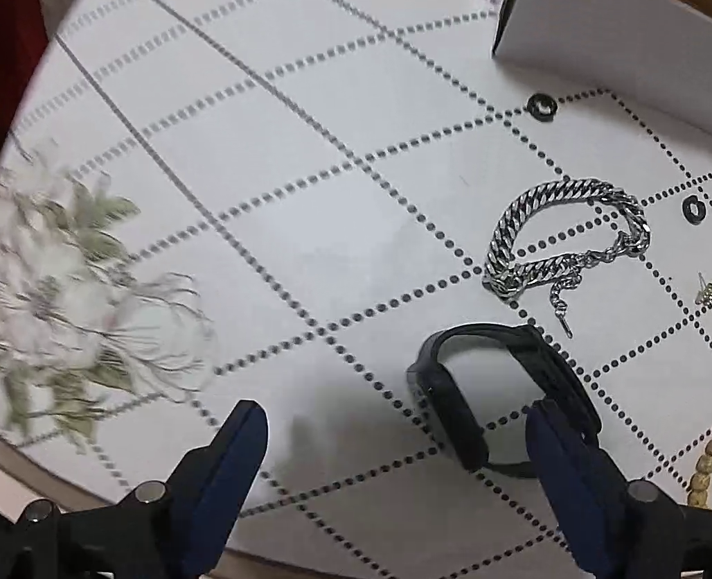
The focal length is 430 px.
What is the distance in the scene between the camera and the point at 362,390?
0.152 metres

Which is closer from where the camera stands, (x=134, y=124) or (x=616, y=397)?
(x=616, y=397)

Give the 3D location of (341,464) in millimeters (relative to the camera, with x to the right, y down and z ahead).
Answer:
(-6, 65, 150)

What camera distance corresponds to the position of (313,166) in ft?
0.535

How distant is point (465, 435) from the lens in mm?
126

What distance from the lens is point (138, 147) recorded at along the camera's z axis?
0.170 m

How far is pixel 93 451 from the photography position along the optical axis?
0.511 feet

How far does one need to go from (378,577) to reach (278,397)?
85 mm

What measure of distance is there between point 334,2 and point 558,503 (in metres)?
0.219

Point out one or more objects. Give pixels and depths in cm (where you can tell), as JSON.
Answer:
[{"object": "silver chain bracelet", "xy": [566, 237]}, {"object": "open white box", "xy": [663, 29], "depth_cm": 10.7}, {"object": "black band", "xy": [494, 396]}]

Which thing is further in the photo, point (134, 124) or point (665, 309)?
point (134, 124)

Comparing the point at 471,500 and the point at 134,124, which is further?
the point at 134,124

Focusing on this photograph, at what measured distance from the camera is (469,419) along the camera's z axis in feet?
0.420

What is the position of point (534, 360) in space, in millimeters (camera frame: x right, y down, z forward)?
(66, 27, 147)

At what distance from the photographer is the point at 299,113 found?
0.546ft

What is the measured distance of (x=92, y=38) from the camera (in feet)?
0.597

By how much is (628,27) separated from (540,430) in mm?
150

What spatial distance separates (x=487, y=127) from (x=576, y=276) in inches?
2.79
